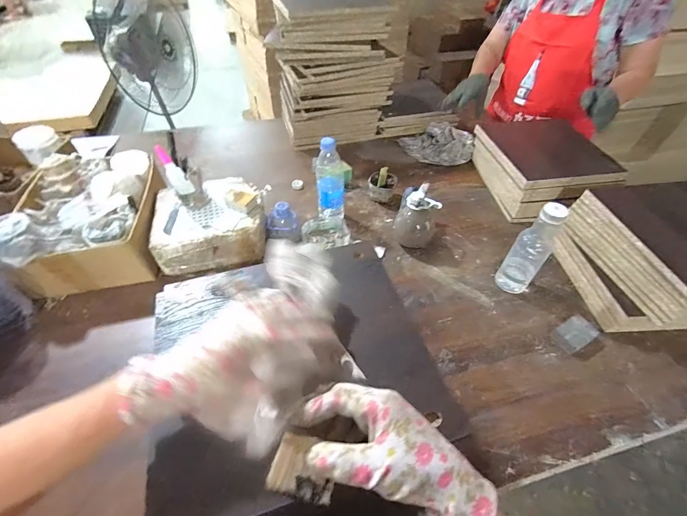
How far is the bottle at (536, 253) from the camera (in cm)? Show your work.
Edge pixels: (559, 203), (504, 291)
True span ≈ 20.5 cm
Apparent span = √((559 - 504)² + (291 - 203)²) = 104 px
Focal length ≈ 330 px
Distance = focal length × true span / apparent span = 330 × 20.5 / 104 = 65.0 cm
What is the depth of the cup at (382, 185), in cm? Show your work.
Edge pixels: (384, 166), (384, 203)
True span ≈ 10.0 cm
Apparent span = 203 - 166 = 37 px
Distance = focal length × true span / apparent span = 330 × 10.0 / 37 = 89.2 cm
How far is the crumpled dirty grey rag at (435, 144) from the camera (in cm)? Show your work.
Edge pixels: (397, 141), (474, 141)
True span ≈ 24.3 cm
Apparent span = 474 - 397 = 77 px
Distance = focal length × true span / apparent span = 330 × 24.3 / 77 = 104.1 cm
